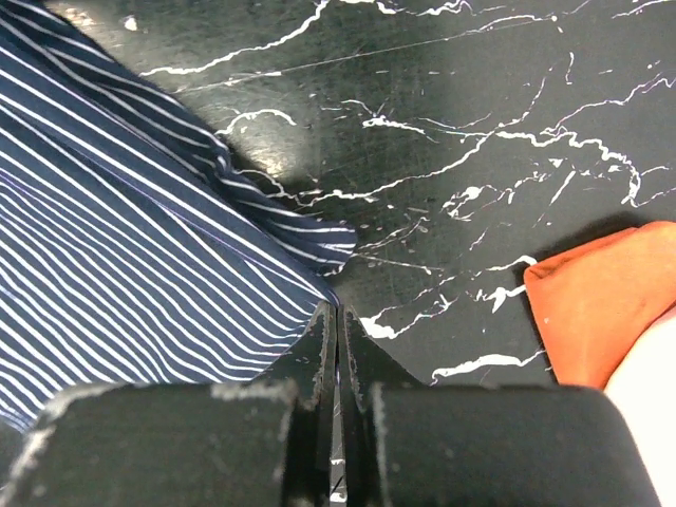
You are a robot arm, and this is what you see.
Prompt: Not the pixel distance, the real one: how far is the underwear at (128, 211) from point (2, 285)? Tell me briefly.
Response: Somewhere around 2.8 inches.

Prompt: Not the pixel distance, the real one: how far is point (479, 487) from point (162, 190)? Tell me briefly.
Response: Somewhere around 6.0 inches.

Prompt: Not the pixel distance, the real one: how far is point (509, 251) from point (171, 99)? Tell me briefly.
Response: Somewhere around 6.7 inches.

Prompt: Not the pixel distance, the real one: how far is point (404, 283) from point (611, 47)? Tell me briefly.
Response: Somewhere around 5.5 inches.

Prompt: I need to know if the underwear at (128, 211) is closer than 10 inches to the camera.
Response: yes

